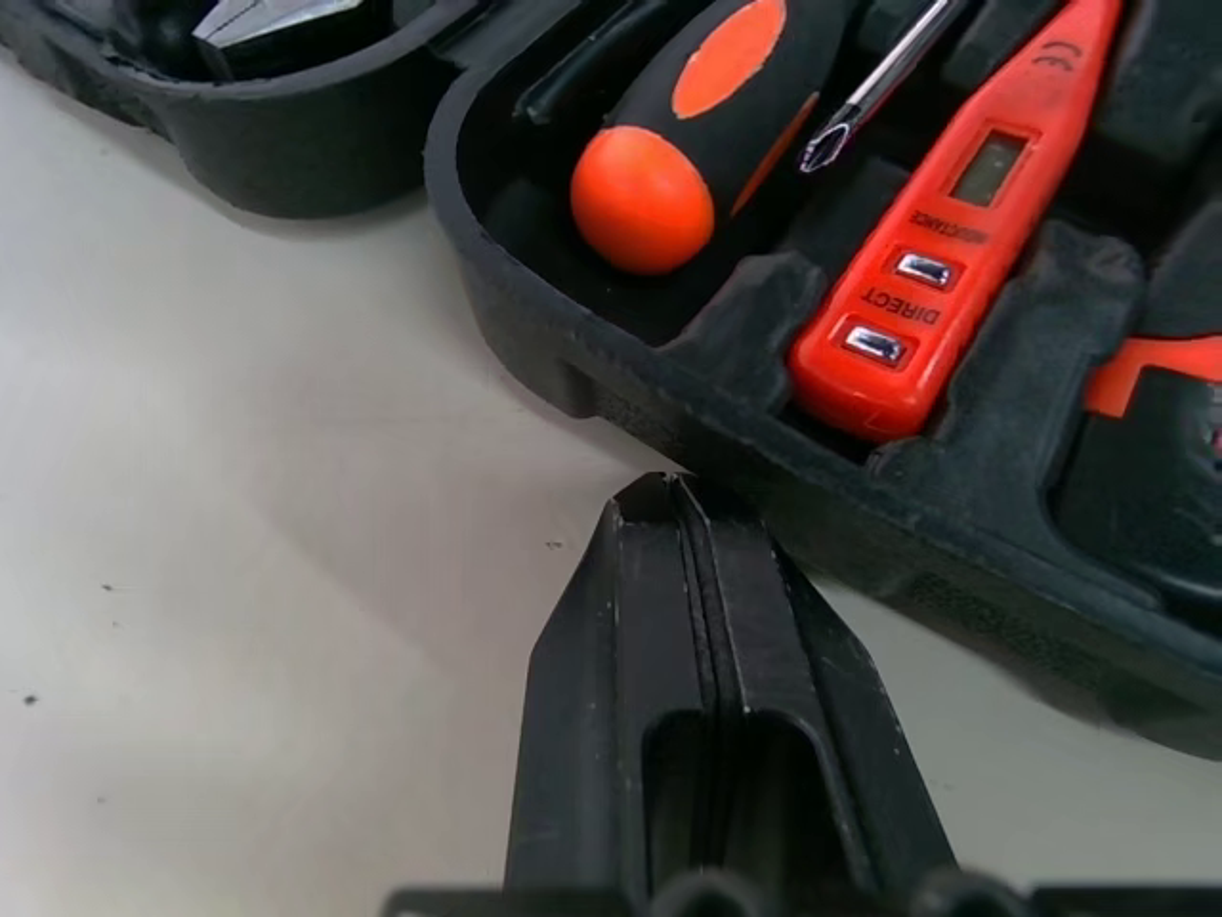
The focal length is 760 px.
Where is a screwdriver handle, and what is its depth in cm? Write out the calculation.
Position in the image: (667, 155)
Opposite edges: (644, 71), (772, 165)
Apparent size = √((772 − 644)² + (165 − 71)²) = 159 px
Real size ≈ 2.2 cm
Depth = focal length × real size / apparent size = 760 × 2.2 / 159 = 10.5 cm
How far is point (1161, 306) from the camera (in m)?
0.095
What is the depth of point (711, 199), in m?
0.101
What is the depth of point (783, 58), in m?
0.106
